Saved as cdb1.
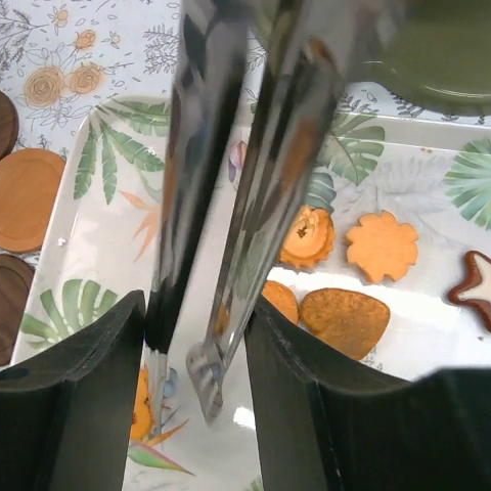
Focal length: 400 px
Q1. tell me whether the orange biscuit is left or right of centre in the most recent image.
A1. Right.

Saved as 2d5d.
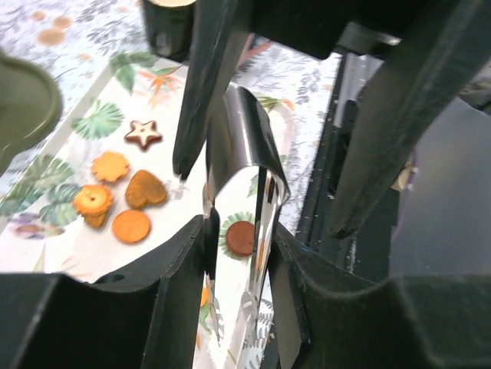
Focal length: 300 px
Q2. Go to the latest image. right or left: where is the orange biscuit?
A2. Left.

